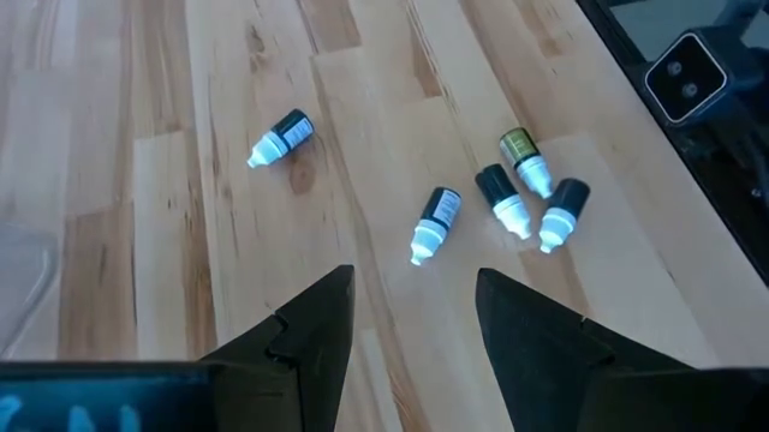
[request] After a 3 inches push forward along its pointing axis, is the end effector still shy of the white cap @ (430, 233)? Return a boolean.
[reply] true
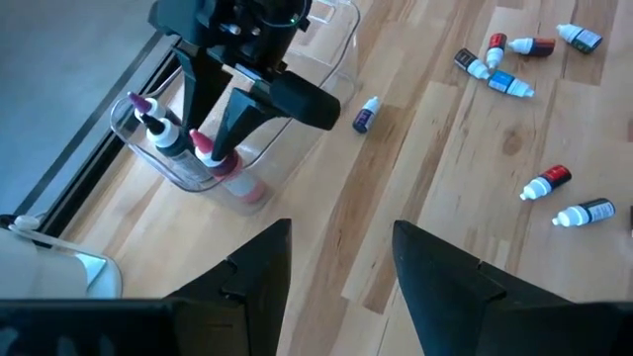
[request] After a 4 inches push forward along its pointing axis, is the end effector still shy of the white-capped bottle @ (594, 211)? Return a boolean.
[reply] true
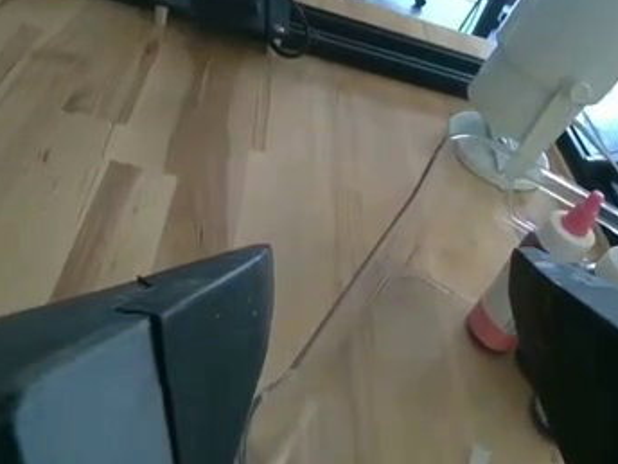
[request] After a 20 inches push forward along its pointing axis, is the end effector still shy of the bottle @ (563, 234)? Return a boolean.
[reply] false
